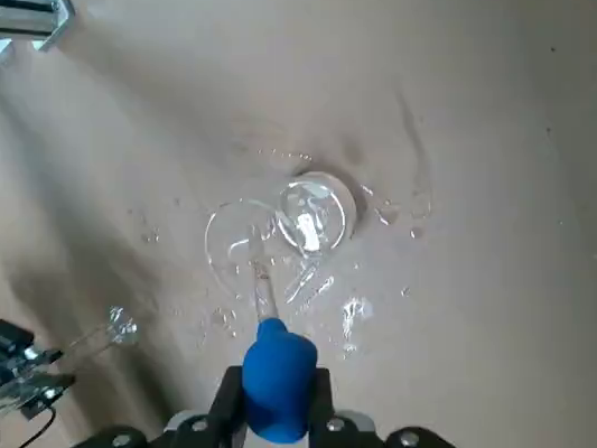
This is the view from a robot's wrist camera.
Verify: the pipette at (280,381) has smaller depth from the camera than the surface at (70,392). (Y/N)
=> Y.
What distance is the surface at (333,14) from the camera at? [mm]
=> About 373 mm.
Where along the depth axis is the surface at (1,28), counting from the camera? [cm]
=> About 47.5 cm.
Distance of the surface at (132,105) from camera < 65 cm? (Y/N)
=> Y.
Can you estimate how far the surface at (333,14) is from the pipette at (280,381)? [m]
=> About 0.333 m.
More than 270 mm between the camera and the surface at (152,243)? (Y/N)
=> Y.
